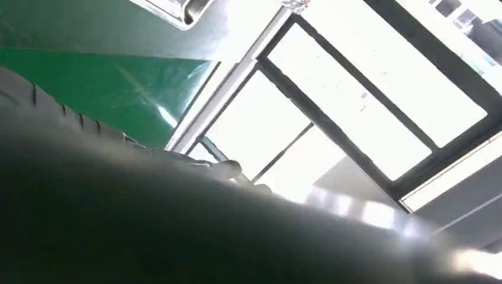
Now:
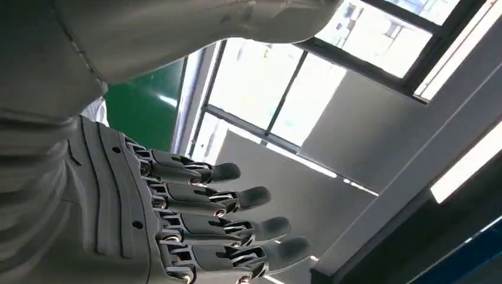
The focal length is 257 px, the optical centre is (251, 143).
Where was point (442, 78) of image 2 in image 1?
[429, 194]
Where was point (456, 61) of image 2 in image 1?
[446, 184]
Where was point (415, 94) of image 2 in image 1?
[401, 200]
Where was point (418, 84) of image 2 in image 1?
[406, 192]
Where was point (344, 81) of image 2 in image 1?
[338, 163]
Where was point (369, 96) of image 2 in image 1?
[357, 186]
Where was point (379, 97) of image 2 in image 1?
[367, 191]
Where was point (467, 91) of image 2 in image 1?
[449, 215]
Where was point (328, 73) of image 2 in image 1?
[326, 150]
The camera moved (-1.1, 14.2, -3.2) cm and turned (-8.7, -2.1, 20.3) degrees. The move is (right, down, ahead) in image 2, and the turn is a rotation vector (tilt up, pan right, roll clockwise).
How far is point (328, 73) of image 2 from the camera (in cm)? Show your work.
In image 1: (326, 150)
Lens distortion: small
With the camera's turn undone = (326, 150) rotated by (8.7, 2.1, -20.3) degrees = (328, 82)
Shift in y = 82 − 73 = 9 px, too small to triangulate
Depth ≈ 346.2 cm
